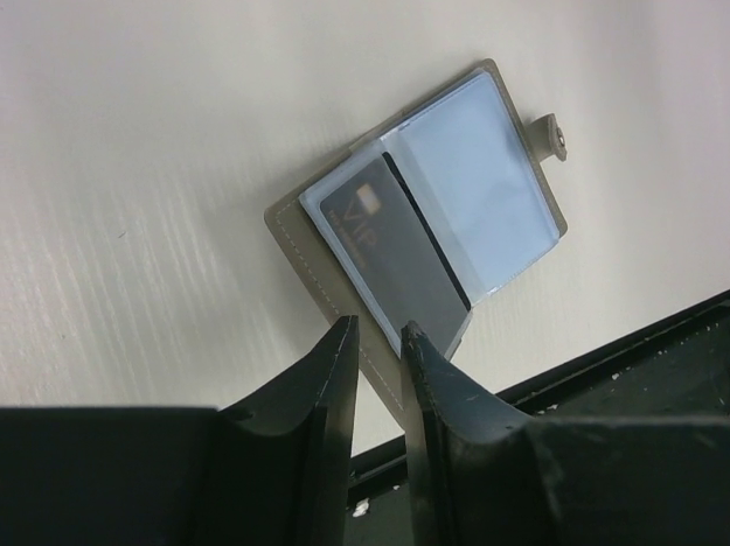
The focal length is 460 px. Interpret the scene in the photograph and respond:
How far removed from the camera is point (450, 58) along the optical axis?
0.220m

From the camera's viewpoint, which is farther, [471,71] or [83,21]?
[471,71]

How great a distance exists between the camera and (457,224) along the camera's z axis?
21.9 centimetres

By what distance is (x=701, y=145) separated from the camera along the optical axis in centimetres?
30.7

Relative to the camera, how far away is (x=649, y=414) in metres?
0.311

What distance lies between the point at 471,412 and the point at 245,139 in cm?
15.0

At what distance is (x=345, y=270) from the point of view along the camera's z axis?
0.187m

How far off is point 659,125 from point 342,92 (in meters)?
0.217

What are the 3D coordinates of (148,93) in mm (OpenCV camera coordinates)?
(-81, -67, 171)

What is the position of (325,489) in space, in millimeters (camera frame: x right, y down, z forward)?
(-6, 32, 68)

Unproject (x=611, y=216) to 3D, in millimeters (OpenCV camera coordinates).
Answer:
(153, -35, 278)

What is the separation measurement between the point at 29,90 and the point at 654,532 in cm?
20.0

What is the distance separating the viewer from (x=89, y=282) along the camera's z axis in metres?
0.169

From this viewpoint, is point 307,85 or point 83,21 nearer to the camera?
point 83,21

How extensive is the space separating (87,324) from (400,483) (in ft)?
0.535

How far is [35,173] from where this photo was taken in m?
0.159

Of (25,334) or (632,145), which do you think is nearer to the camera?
(25,334)

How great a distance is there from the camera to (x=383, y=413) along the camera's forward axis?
0.742ft

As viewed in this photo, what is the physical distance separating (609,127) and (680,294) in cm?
13.6

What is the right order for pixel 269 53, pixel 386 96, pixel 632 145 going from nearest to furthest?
pixel 269 53 < pixel 386 96 < pixel 632 145

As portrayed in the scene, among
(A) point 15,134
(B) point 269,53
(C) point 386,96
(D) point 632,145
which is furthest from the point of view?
(D) point 632,145

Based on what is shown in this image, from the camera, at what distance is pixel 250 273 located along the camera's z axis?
0.193 meters

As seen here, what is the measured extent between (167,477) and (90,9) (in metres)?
0.187
